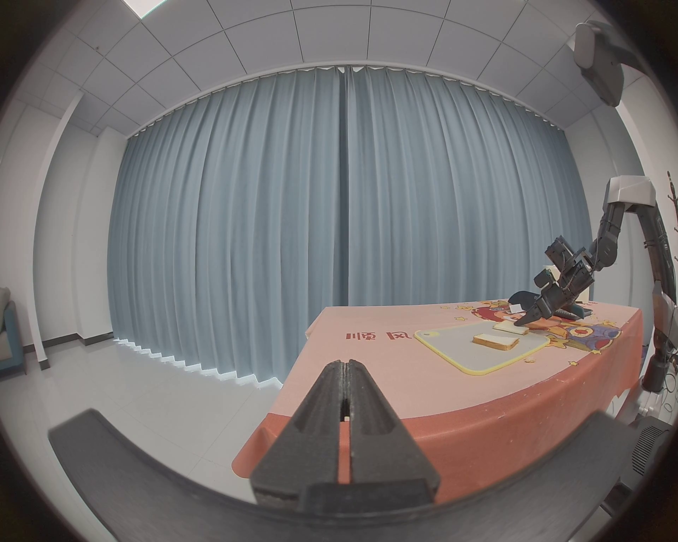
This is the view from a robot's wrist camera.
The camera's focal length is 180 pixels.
the spot at pixel (230, 118) distance from viewpoint (centimeters): 121.6
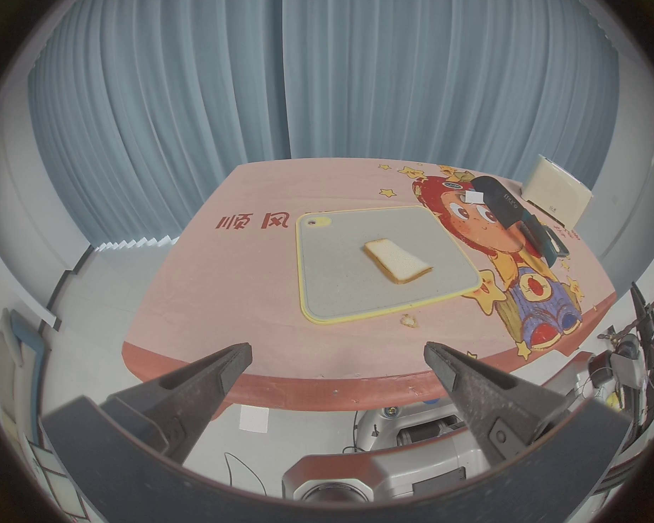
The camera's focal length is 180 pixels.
the spot at pixel (179, 205) distance from viewpoint (centimeters): 118.3
